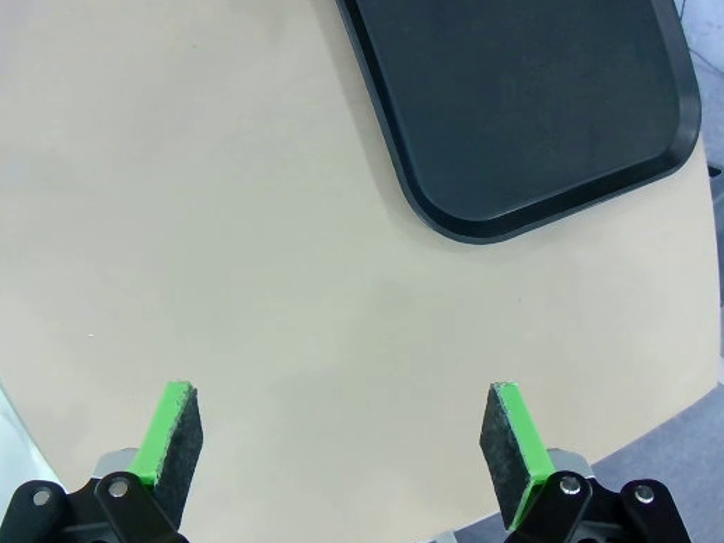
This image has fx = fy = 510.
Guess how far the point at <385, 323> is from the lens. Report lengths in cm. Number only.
34.8
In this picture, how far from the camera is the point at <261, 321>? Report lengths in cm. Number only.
33.3
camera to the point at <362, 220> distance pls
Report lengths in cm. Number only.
32.8
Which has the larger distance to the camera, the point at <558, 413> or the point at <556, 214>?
point at <558, 413>
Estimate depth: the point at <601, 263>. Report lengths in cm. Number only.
36.4
